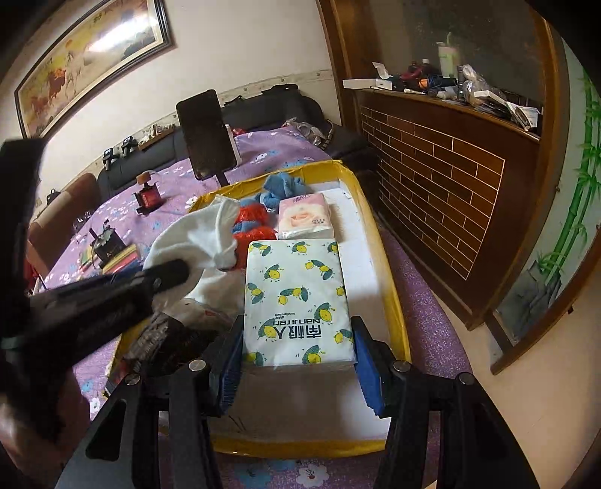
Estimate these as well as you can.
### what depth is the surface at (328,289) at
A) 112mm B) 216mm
A)

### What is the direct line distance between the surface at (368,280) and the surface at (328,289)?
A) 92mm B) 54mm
A)

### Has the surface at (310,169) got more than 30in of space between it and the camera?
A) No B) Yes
A)

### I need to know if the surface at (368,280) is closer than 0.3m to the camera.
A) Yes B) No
A)

